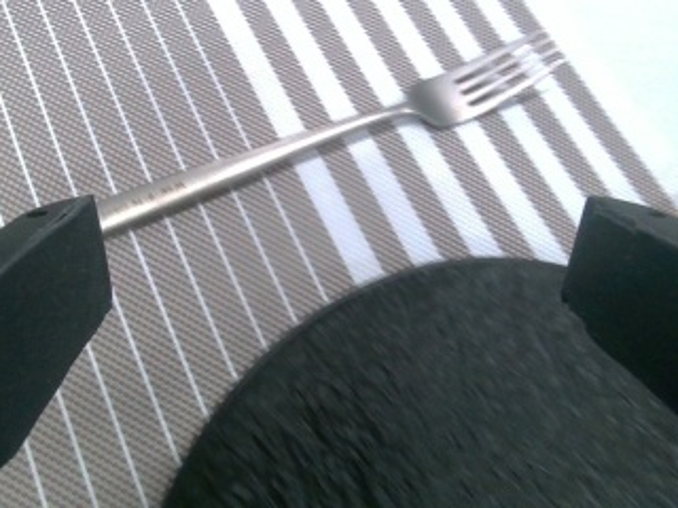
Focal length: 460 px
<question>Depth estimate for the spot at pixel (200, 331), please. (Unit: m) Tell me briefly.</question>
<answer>The z-distance from the camera to the spot at pixel (200, 331) is 0.147 meters.</answer>
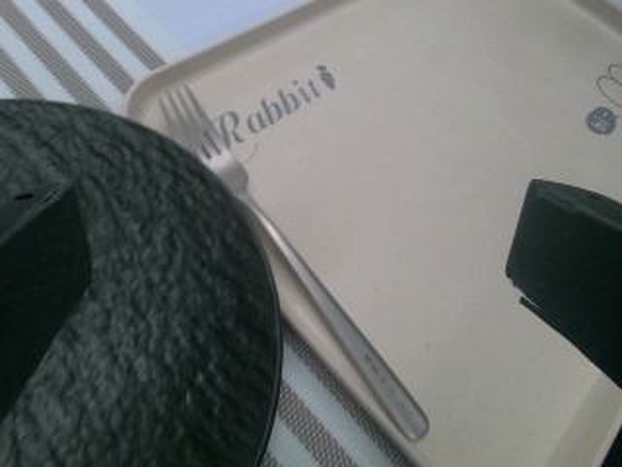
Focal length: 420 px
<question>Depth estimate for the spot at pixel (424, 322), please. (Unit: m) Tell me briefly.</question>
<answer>The z-distance from the camera to the spot at pixel (424, 322) is 0.198 meters.</answer>
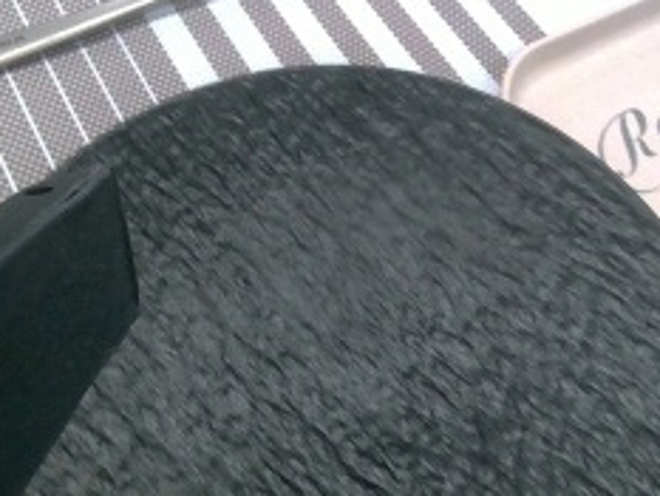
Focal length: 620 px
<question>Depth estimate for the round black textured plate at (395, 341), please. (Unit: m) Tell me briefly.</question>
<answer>The z-distance from the camera to the round black textured plate at (395, 341) is 0.167 meters.</answer>
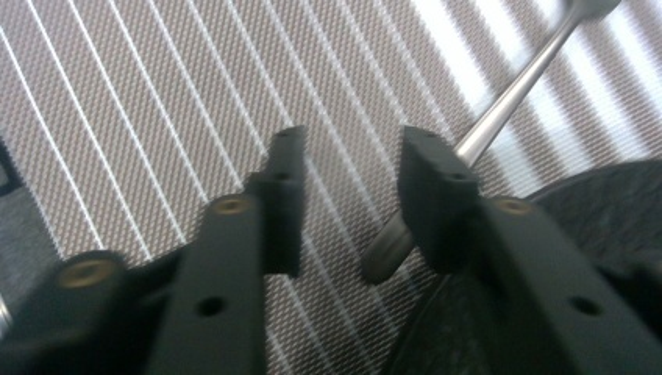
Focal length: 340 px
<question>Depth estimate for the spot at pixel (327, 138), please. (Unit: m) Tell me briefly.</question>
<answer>The z-distance from the camera to the spot at pixel (327, 138) is 0.120 meters.</answer>
